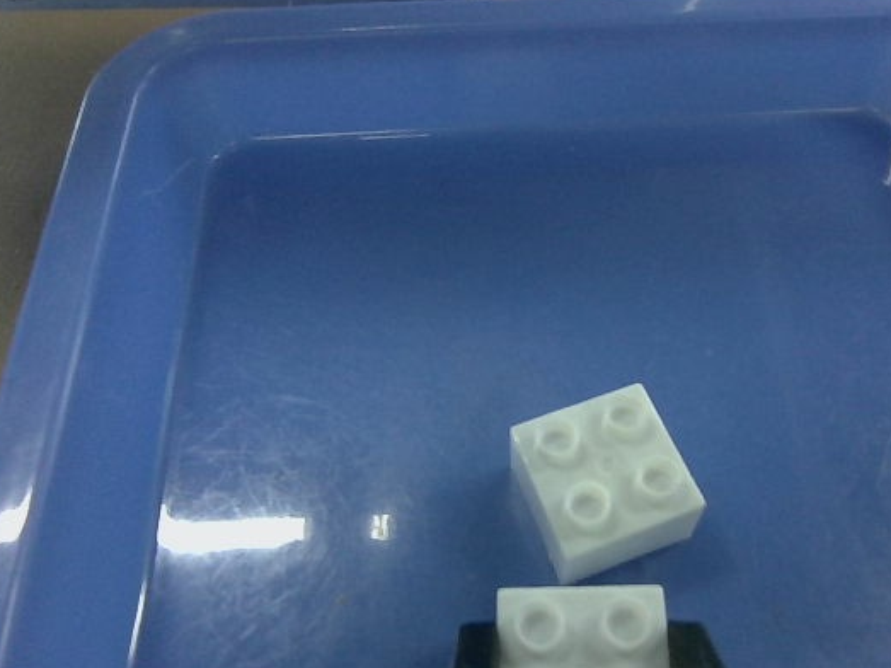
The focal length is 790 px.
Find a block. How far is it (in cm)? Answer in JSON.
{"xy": [609, 488], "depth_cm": 16.5}
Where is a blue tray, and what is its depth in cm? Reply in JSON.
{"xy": [355, 241], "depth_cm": 22.5}
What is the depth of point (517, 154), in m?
0.245
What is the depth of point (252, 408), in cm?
19.7
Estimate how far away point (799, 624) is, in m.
0.170
